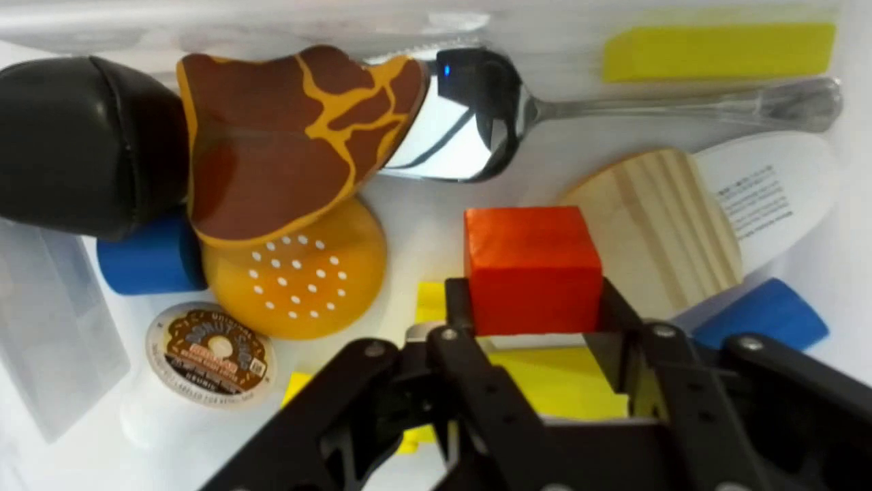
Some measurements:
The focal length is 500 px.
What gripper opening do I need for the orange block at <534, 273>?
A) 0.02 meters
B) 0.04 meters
B)
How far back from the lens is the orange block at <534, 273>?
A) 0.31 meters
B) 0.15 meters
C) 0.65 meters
B)
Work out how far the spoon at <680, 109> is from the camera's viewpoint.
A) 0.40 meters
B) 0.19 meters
B)
